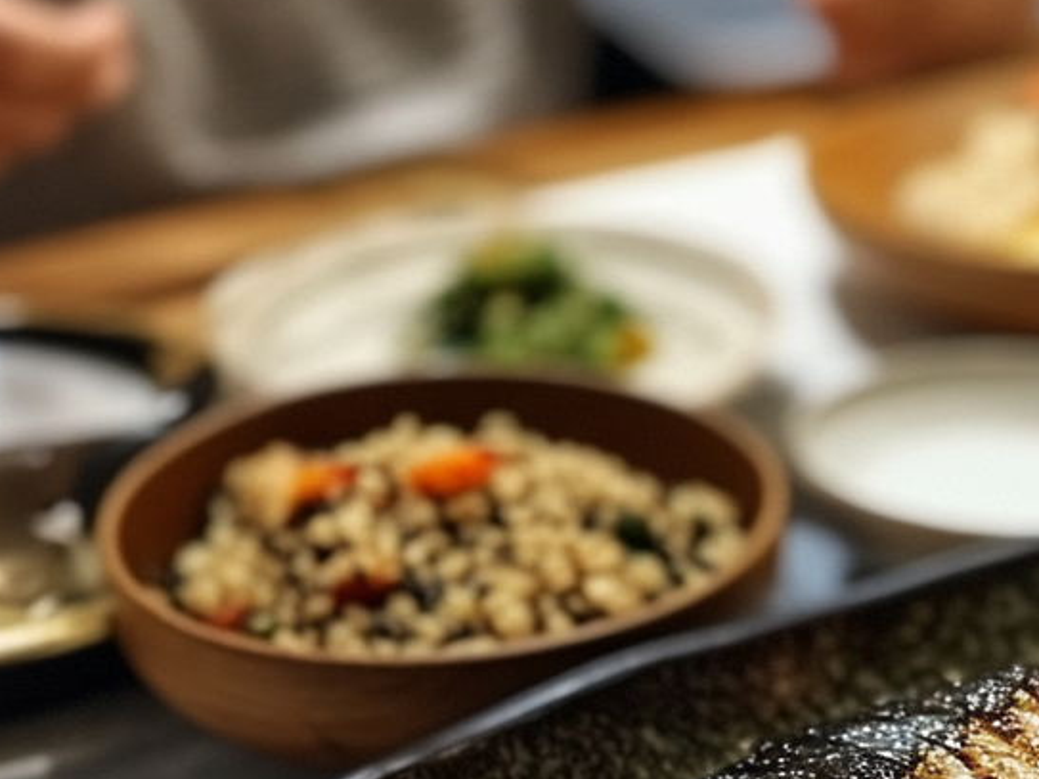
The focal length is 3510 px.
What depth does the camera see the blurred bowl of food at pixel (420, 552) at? 72.9 cm.
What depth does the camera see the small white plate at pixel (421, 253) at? 91.9 cm.
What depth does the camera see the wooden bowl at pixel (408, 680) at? 68.8 cm.
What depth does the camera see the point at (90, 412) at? 82.7 cm.
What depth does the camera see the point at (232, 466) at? 76.0 cm.
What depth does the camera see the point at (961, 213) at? 93.1 cm.
